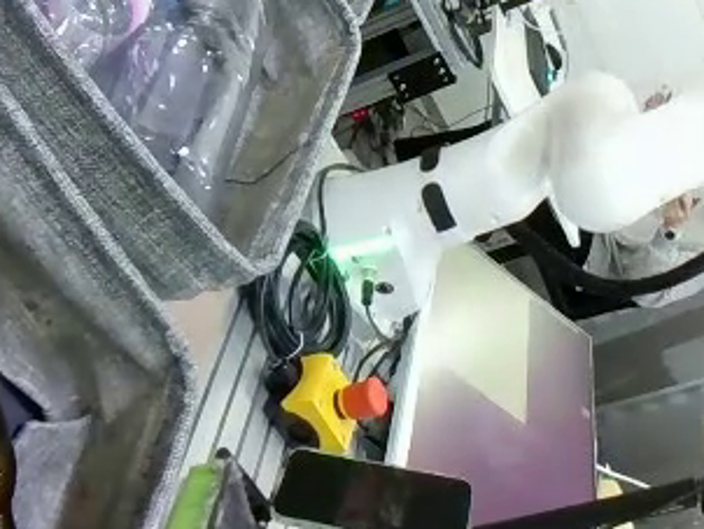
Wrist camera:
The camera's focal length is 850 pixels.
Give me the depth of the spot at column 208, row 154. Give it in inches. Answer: About 21.5 inches.
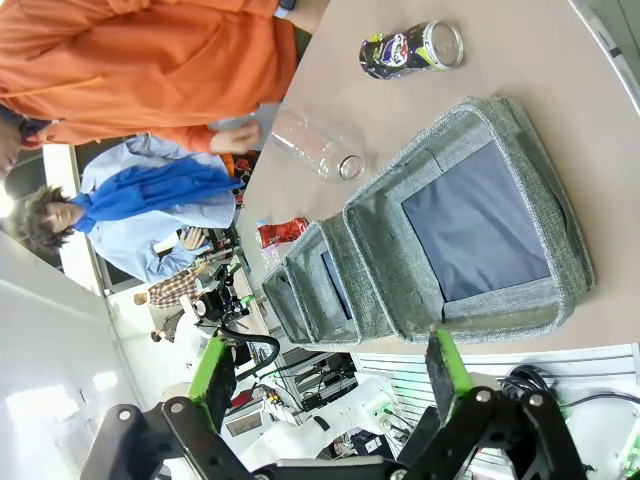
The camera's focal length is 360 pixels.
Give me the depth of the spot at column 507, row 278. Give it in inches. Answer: About 15.4 inches.
